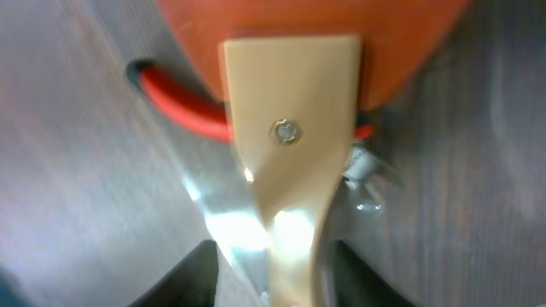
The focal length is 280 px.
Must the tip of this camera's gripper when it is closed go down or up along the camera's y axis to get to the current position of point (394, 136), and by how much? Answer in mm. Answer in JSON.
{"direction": "up", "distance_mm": 41}

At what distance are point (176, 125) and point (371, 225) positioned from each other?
99 mm

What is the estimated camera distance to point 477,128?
0.316 ft

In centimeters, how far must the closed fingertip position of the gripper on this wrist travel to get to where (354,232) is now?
5.1

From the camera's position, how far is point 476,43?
85 mm

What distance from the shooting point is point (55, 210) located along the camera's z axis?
0.17m

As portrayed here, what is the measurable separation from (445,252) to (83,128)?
182mm

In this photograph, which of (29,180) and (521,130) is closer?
(521,130)

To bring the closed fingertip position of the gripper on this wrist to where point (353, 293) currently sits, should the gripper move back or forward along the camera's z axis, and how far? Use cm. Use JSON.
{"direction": "back", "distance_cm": 3.2}

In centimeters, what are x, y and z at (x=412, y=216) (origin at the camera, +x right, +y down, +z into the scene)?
(6.0, 2.7, 11.7)

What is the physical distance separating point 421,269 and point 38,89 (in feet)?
0.67

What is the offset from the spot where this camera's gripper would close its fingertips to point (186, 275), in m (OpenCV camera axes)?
(-0.020, -0.005, -0.027)

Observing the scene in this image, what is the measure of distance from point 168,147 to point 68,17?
0.07 m

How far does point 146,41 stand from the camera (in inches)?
4.34

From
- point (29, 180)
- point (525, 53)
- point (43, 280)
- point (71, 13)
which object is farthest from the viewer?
point (43, 280)

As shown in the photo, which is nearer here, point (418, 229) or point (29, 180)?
point (418, 229)

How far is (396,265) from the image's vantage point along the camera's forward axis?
131mm

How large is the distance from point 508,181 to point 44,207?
24.5 centimetres

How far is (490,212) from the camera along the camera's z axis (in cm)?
10.9

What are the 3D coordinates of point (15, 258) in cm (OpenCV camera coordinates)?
(-19.7, 8.2, 21.3)

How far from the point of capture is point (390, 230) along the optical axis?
0.404 feet

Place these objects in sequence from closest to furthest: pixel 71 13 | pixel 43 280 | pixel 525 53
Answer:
pixel 525 53
pixel 71 13
pixel 43 280

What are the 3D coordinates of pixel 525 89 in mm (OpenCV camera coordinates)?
(82, -20, 88)

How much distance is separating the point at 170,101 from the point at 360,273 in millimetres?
85

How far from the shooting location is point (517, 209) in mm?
106

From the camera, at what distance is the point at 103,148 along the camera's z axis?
14.1cm

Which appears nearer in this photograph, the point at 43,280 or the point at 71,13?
the point at 71,13
